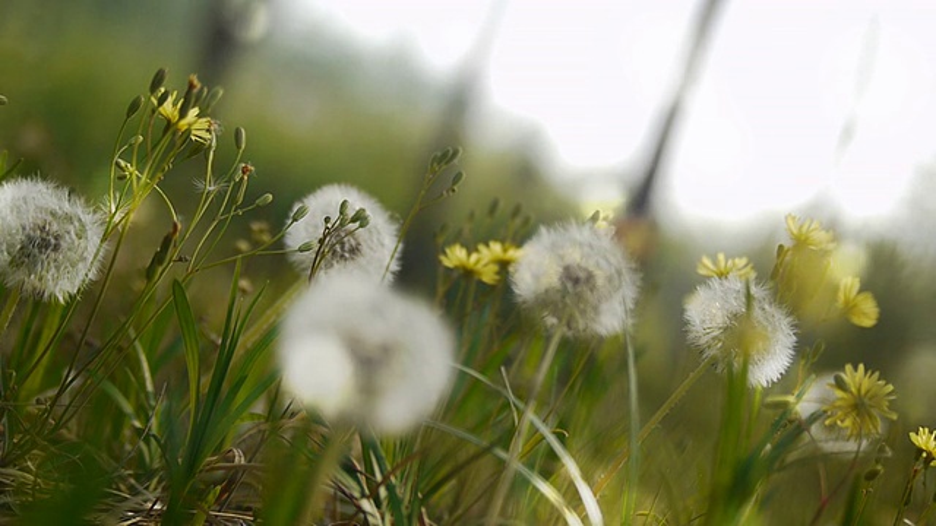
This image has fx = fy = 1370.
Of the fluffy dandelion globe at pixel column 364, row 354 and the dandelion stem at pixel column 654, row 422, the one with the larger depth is the dandelion stem.
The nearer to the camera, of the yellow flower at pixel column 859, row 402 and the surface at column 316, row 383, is the surface at column 316, row 383.
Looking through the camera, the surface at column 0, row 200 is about 41 cm away.
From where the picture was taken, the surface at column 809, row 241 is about 46 cm away.
